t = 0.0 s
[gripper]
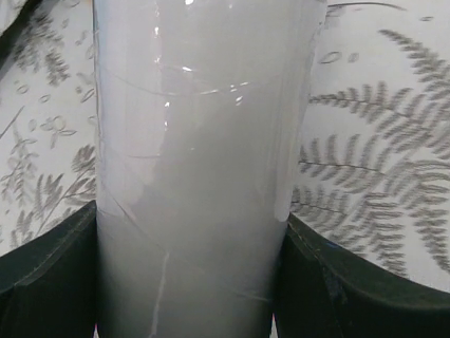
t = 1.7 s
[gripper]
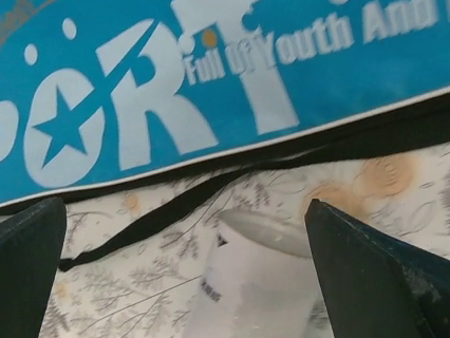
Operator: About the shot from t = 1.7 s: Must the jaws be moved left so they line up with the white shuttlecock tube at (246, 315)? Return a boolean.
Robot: false
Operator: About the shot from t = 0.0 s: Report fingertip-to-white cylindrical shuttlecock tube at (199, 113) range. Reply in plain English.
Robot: 6.8 cm from the fingertips.
